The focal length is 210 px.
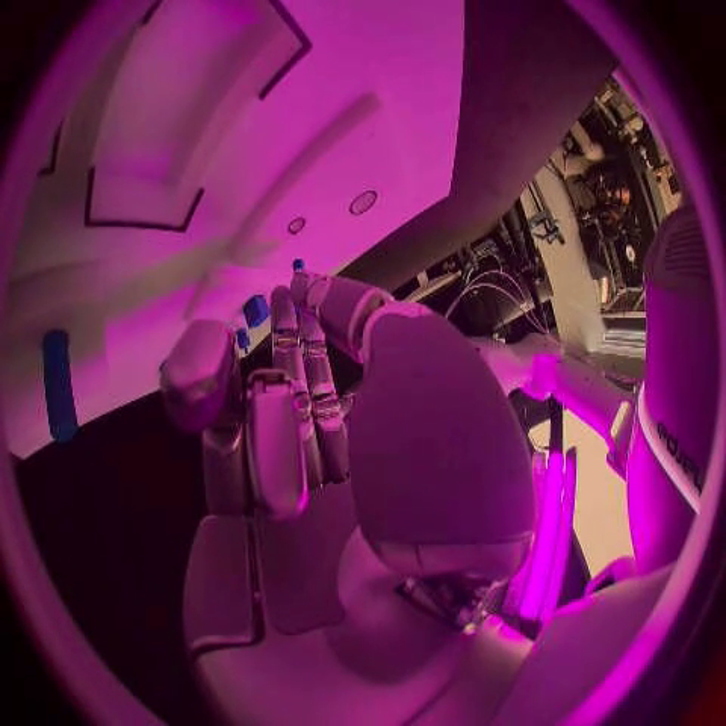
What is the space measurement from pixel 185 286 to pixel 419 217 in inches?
9.73

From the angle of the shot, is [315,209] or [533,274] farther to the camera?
[533,274]

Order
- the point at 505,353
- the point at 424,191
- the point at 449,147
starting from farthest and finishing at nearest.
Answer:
1. the point at 505,353
2. the point at 424,191
3. the point at 449,147

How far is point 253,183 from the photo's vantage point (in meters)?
0.076

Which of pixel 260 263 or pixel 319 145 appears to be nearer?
pixel 319 145

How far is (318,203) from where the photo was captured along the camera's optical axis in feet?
0.373

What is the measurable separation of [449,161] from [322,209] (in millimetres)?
118

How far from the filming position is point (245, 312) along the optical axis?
0.558 ft

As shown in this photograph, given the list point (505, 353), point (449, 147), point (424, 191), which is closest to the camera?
point (449, 147)

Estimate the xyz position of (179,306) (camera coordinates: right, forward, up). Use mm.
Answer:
(-130, 112, 32)

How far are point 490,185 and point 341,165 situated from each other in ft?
0.829

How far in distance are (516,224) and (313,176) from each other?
637 mm

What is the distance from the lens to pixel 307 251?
0.159 meters

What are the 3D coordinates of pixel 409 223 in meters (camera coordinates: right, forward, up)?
(0.062, 0.223, 0.135)

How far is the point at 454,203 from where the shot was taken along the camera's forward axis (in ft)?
0.747

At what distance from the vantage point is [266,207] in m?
0.093

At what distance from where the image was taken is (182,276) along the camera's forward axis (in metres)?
0.093

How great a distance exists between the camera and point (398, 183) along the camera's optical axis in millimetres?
136

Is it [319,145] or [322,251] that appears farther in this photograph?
[322,251]

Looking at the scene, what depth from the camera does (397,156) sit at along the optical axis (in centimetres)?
10.7

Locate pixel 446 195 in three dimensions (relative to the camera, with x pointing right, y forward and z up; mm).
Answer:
(103, 196, 155)

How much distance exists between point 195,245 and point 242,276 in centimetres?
5.1

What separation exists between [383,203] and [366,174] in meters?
0.046
